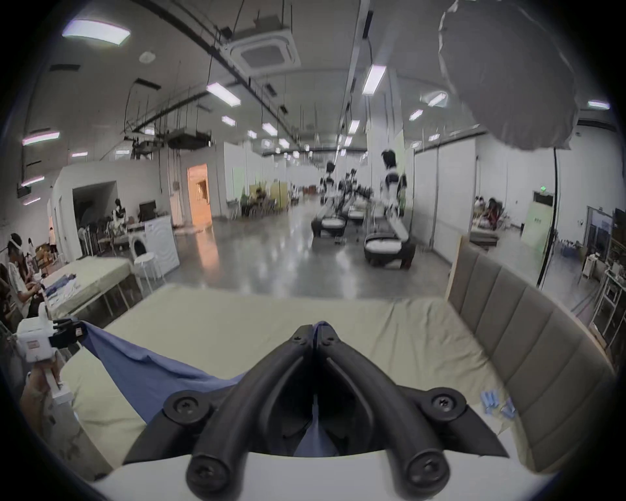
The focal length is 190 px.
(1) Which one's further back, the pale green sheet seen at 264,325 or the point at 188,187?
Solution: the point at 188,187
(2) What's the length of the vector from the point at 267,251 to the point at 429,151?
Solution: 12 feet
